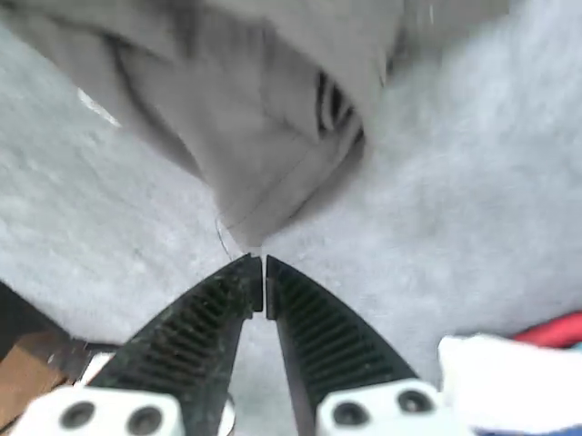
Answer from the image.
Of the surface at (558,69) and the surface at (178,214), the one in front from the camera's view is the surface at (558,69).
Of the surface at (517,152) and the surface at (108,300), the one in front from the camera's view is the surface at (517,152).
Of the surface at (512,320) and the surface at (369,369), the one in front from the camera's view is the surface at (369,369).
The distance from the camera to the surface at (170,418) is 2.8 inches.
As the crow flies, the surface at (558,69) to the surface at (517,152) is 1.2 inches.
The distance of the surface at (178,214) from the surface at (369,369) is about 5.0 inches.
